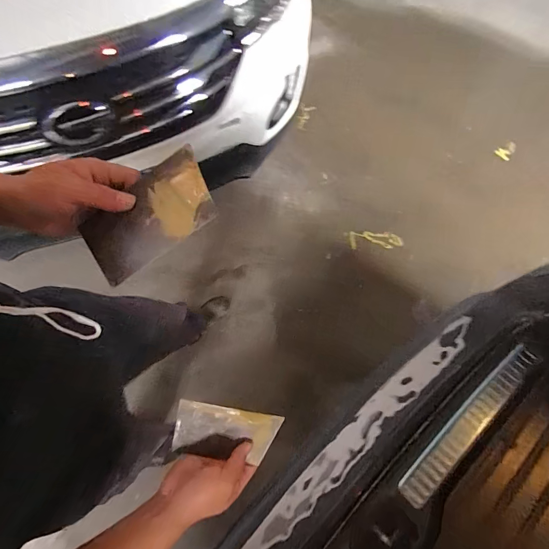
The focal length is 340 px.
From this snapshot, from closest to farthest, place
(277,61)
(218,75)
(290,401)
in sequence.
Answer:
(218,75) → (277,61) → (290,401)

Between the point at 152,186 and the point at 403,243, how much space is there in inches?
61.53

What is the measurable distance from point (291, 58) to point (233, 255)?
826 mm

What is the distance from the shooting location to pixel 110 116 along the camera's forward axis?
0.93 metres

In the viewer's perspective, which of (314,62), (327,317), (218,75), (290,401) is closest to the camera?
(218,75)

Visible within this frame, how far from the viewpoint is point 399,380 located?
755 millimetres

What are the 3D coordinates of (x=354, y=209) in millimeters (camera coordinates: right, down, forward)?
(417, -339, 1774)

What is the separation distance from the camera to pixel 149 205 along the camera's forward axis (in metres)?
0.32

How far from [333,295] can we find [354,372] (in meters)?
0.35

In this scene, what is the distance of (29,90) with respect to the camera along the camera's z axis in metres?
0.86

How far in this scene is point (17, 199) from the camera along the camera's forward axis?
31.1 centimetres

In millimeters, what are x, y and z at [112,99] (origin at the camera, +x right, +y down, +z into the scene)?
(-437, -472, 917)

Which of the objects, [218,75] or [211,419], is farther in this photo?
[218,75]

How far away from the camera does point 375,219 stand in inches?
69.42

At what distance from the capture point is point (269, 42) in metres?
1.10

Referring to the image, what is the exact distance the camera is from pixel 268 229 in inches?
65.84

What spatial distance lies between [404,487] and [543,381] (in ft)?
1.21

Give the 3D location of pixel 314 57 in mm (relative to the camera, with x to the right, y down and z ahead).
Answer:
(265, -1451, 2280)

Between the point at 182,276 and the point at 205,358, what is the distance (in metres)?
0.38

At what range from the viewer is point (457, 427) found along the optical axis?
671 millimetres

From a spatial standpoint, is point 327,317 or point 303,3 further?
point 327,317

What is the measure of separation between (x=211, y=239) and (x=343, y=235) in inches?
25.38

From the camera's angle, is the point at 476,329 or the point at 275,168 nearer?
the point at 476,329
